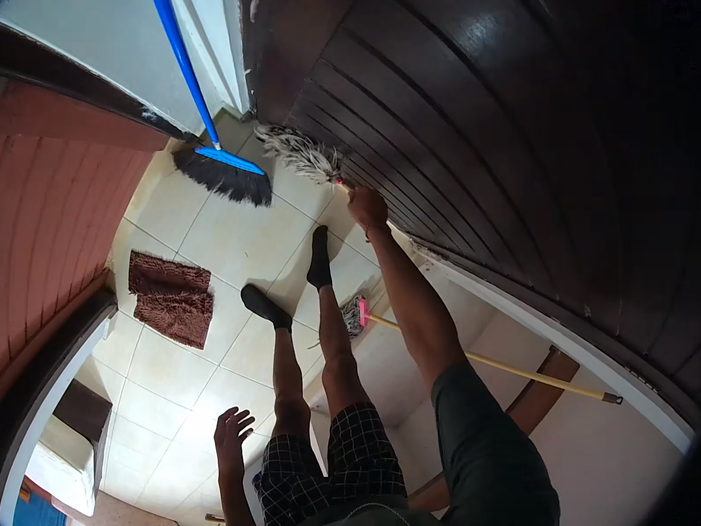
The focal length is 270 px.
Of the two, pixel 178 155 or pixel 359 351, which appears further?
pixel 359 351

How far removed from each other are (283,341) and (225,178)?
0.64 m

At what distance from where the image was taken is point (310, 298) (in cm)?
113.1

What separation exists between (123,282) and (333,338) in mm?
890

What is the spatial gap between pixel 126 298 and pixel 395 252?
1.10 meters

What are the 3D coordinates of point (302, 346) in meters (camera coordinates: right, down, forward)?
(-0.220, 0.396, 1.213)

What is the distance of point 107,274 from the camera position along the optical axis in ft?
2.45

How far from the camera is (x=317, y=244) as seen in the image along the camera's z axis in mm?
1018

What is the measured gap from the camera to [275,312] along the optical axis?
1078 millimetres

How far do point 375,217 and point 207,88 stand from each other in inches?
23.08

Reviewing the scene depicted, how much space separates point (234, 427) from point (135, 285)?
0.77 metres

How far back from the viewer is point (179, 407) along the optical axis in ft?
3.69

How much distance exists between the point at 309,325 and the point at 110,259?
935mm

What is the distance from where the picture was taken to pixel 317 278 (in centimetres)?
104.9

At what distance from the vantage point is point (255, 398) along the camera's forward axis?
1.22 m

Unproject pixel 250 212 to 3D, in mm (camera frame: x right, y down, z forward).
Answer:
(-369, -187, 939)

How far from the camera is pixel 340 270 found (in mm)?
1542

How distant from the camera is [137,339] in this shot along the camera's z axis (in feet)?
2.98

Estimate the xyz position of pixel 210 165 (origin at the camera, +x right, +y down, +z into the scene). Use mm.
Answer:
(-483, -347, 808)
